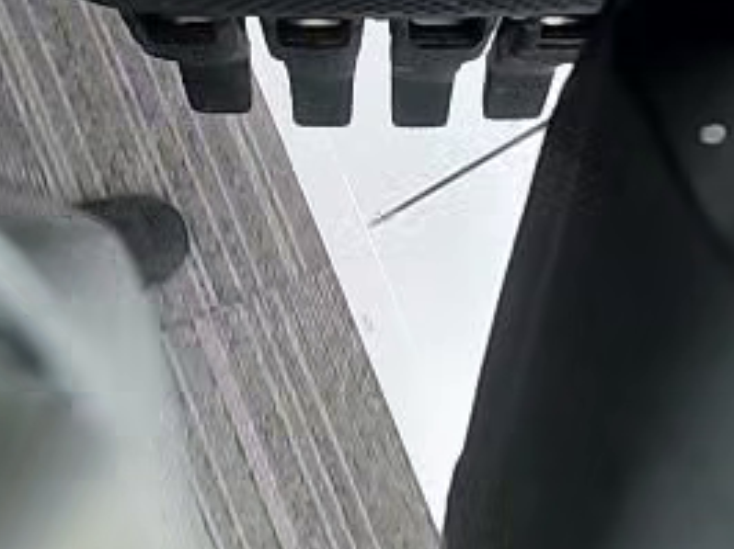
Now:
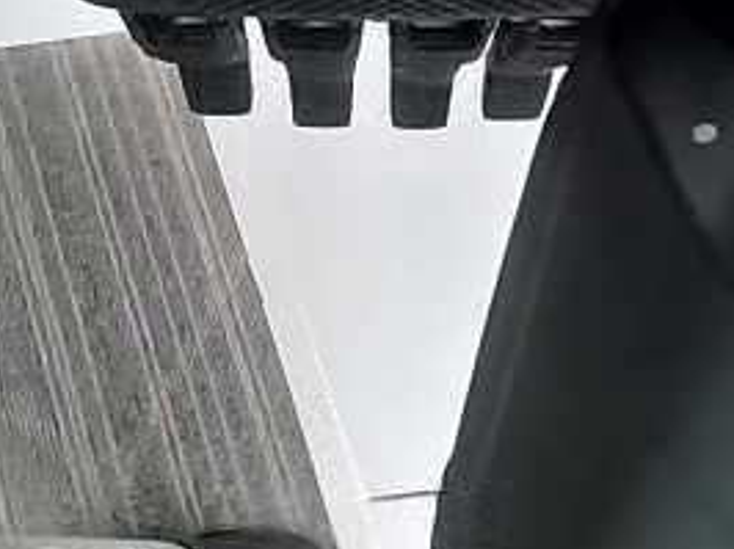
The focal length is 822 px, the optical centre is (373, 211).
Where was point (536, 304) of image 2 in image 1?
on the gripper
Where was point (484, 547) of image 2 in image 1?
on the gripper
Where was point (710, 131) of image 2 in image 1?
on the gripper
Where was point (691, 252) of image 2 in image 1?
on the gripper
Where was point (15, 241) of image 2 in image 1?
out of view
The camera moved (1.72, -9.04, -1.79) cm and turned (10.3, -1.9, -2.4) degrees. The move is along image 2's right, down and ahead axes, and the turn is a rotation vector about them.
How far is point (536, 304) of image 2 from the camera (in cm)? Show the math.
In image 1: it moves with the camera, so can't triangulate
Depth by eye ≈ 6.3 cm
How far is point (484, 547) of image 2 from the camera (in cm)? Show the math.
In image 1: it moves with the camera, so can't triangulate
Depth by eye ≈ 6.6 cm
